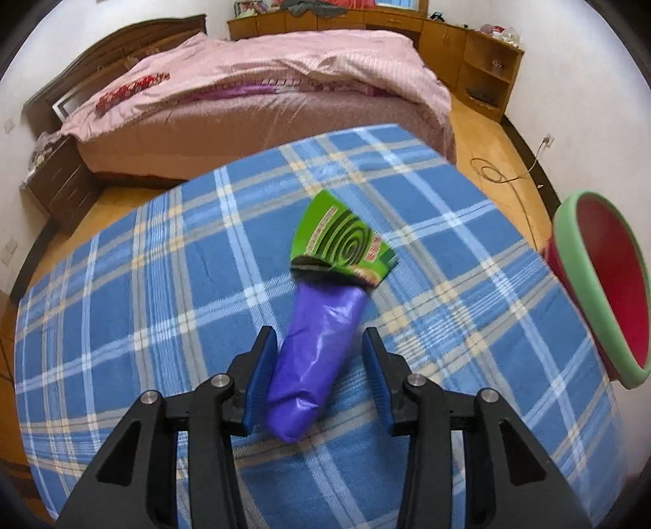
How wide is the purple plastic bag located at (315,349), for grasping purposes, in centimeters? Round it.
About 3 centimeters across.
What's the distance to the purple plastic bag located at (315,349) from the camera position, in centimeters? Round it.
Maybe 11 centimeters.
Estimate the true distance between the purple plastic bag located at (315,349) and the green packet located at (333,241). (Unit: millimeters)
Roughly 70 millimeters.
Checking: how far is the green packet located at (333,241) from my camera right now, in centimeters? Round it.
Roughly 15 centimeters from the viewpoint.
